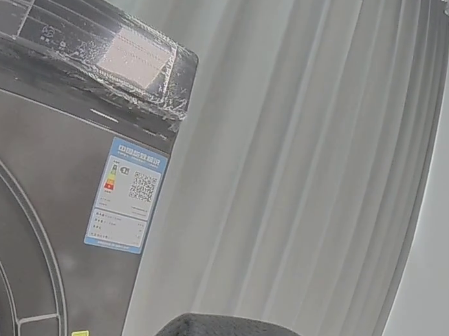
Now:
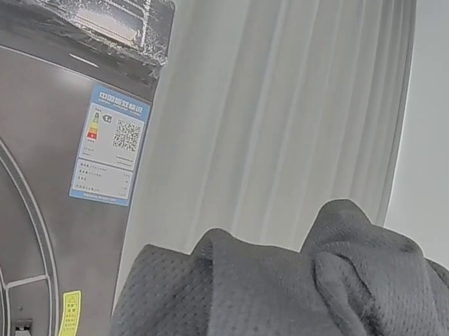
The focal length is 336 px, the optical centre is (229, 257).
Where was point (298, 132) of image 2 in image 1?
[323, 170]
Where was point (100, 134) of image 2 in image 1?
[117, 185]
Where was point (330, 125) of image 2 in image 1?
[356, 163]
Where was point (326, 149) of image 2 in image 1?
[351, 187]
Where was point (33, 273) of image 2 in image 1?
[45, 311]
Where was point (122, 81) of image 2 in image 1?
[141, 135]
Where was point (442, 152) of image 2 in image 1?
out of view
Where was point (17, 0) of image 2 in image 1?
[42, 54]
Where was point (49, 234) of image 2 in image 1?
[62, 276]
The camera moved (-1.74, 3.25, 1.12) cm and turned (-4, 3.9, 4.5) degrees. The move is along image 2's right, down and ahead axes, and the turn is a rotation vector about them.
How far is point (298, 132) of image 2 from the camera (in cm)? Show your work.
Same point in image 1: (323, 170)
Lens distortion: too large to triangulate
Depth by eye ≈ 124.7 cm
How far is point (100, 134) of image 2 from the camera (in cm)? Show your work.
Same point in image 1: (117, 185)
Lens distortion: too large to triangulate
Depth by eye ≈ 29.9 cm
